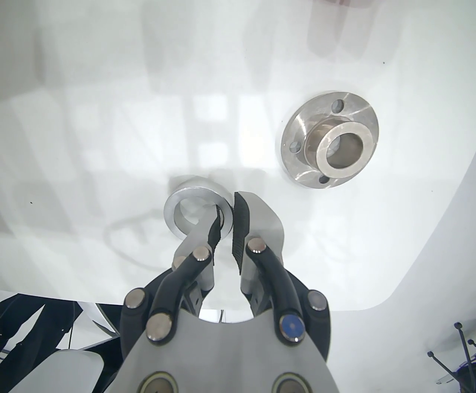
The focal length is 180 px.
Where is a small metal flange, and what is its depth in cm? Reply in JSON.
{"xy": [329, 139], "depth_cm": 9.3}
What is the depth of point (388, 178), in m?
0.123
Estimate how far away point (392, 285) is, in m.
0.175
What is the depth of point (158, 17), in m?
0.088
